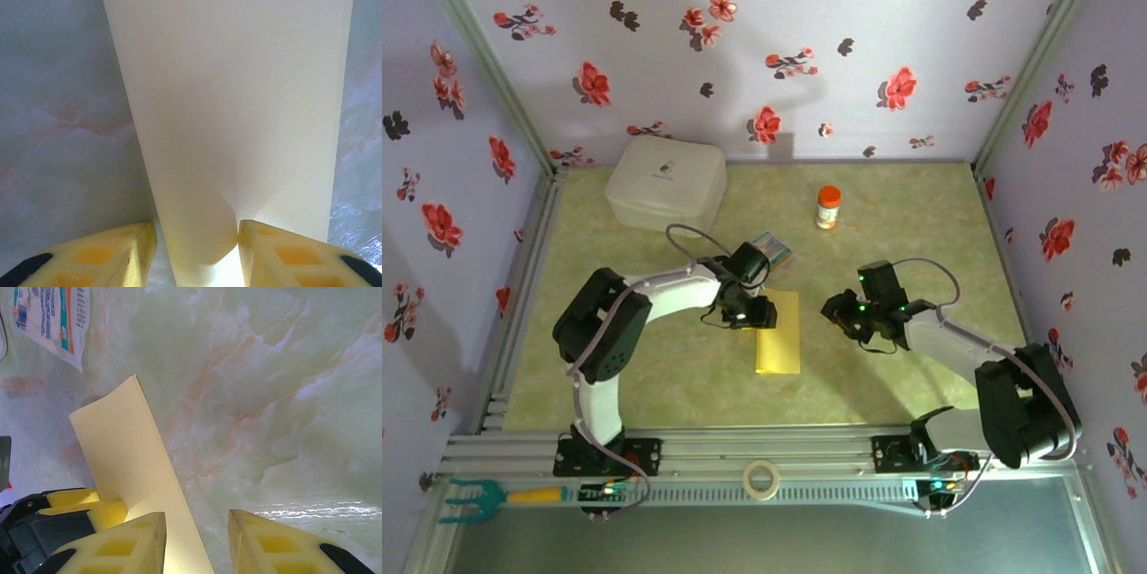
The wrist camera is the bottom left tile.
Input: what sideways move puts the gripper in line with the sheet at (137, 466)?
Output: Left 1.9 in
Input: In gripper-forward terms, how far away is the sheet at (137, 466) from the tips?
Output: 3.6 in
